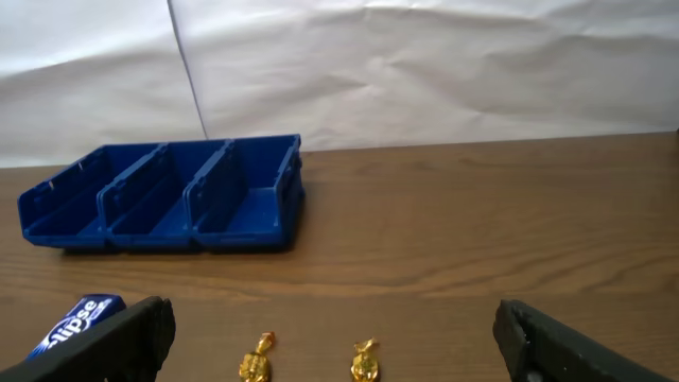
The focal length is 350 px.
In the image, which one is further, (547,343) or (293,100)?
(293,100)

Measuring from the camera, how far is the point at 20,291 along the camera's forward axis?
0.368 m

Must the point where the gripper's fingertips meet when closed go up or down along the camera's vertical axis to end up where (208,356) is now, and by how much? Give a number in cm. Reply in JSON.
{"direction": "down", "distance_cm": 10.2}

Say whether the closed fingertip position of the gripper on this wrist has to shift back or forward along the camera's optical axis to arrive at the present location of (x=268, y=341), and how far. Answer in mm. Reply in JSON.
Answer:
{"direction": "forward", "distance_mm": 188}

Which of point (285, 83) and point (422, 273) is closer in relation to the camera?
point (422, 273)

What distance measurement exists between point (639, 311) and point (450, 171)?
0.279 meters

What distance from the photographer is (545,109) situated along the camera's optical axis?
0.550 metres

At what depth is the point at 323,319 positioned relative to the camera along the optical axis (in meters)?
0.305

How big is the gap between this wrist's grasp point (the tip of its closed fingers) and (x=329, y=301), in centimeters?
23.4

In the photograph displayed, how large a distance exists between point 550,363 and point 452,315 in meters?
0.236

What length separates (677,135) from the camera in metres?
0.556

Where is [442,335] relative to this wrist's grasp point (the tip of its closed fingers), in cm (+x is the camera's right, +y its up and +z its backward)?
(8.5, -8.4, -18.1)

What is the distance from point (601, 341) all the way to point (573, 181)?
0.265 m

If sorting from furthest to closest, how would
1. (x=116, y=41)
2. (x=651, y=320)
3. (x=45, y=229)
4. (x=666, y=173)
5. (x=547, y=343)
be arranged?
(x=116, y=41) > (x=666, y=173) > (x=45, y=229) > (x=651, y=320) > (x=547, y=343)

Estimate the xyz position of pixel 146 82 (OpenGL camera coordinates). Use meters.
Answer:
(-0.313, 0.184, -0.567)

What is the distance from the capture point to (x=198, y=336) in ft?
0.981

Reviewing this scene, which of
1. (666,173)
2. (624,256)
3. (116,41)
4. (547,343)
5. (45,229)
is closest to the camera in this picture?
(547,343)

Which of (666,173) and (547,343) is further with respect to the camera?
(666,173)

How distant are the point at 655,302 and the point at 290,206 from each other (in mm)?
352

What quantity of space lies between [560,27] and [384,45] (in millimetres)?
249

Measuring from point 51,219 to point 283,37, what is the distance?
0.386m

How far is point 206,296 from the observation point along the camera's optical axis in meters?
0.340

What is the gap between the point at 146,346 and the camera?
8.2cm

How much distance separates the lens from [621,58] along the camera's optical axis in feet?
1.660

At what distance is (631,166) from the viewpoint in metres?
0.488

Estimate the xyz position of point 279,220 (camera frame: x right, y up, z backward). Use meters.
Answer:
(-0.060, -0.027, -0.363)

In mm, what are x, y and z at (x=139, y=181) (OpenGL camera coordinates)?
(-243, 15, -424)
